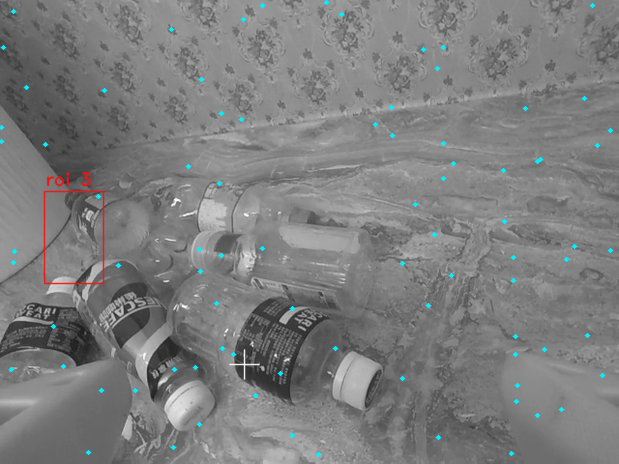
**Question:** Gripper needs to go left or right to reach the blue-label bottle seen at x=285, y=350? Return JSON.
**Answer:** {"answer": "left"}

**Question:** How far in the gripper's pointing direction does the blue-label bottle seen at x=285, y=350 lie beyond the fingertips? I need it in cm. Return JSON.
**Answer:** {"answer_cm": 11.0}

